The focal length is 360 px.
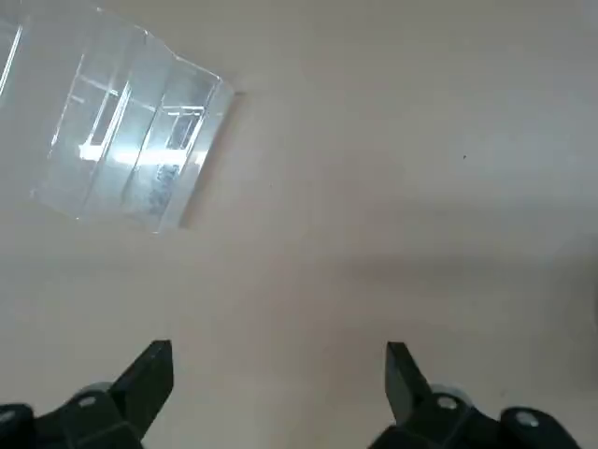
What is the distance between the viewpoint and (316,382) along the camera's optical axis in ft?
1.989

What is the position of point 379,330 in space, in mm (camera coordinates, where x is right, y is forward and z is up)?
(129, 588, -164)

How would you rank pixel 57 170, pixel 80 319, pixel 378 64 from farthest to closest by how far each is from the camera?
pixel 80 319, pixel 57 170, pixel 378 64

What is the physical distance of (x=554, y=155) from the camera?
53.8 centimetres

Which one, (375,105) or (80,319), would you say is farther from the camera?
(80,319)

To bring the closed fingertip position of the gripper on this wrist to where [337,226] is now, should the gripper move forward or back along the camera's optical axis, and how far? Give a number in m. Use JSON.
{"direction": "forward", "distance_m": 0.413}

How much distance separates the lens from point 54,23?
54.5 centimetres

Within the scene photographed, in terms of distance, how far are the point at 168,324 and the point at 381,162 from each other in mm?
435

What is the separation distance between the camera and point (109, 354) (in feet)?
2.029

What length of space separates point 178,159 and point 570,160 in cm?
59.4

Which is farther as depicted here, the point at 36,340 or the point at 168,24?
the point at 36,340

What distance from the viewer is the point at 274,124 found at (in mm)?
553

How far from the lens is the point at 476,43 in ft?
1.716

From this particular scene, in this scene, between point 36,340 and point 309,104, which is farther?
point 36,340

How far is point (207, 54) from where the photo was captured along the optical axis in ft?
1.781

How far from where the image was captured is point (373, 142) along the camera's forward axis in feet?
1.801

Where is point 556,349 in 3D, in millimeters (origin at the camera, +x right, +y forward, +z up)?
(412, 578, -192)

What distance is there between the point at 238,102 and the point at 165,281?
1.014ft

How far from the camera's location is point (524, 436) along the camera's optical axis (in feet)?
0.274

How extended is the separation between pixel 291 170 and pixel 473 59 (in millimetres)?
313

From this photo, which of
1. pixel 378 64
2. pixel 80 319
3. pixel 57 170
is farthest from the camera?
pixel 80 319

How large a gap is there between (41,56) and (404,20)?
55.0cm

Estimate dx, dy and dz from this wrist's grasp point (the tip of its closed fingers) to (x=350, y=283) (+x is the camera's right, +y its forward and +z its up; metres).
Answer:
(0.088, 0.424, -0.036)

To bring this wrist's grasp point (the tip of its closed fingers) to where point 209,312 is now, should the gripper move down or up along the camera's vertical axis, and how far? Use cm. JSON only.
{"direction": "down", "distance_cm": 8.7}

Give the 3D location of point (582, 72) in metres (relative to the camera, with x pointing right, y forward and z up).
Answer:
(0.408, 0.521, 0.227)

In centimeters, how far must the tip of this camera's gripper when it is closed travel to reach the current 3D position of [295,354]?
47.2

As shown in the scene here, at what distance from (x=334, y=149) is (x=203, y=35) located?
0.852 feet
